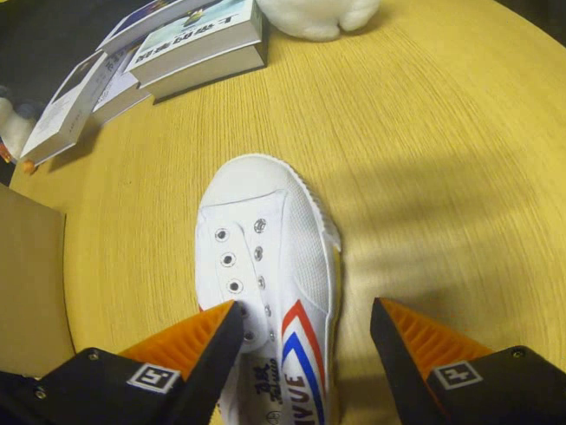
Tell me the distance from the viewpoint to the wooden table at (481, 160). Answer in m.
0.178 metres

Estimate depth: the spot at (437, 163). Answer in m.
0.190 metres

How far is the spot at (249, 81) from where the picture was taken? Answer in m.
0.285 metres

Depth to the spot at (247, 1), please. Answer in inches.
9.8 inches

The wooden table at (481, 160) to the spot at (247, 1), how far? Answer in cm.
32.6 centimetres

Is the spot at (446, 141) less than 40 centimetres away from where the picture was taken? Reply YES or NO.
YES

